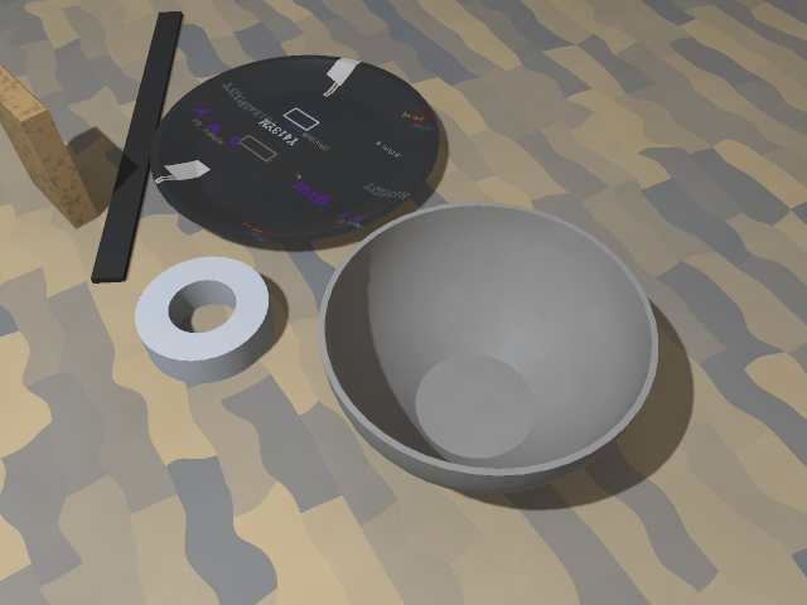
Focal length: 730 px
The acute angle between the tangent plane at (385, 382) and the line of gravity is 42°.
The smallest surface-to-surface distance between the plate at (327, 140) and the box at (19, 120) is 3.5cm.
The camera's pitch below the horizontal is 52°.
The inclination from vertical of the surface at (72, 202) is 0°.
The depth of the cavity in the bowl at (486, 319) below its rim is 6.3cm.
